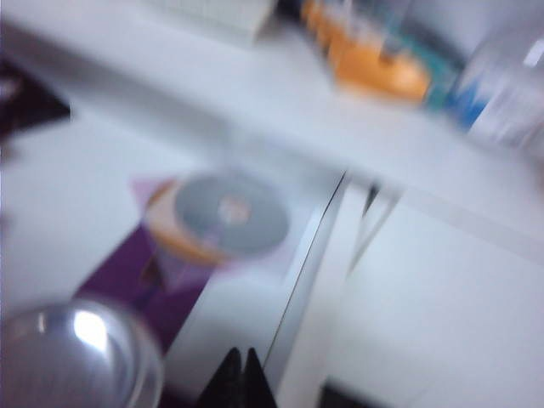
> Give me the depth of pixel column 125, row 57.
It's 28.6 cm away.
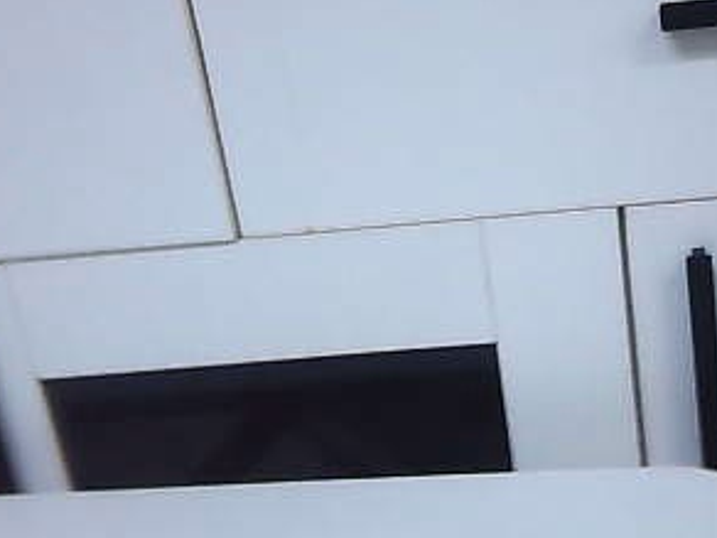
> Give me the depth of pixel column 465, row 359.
It's 60.0 cm away.
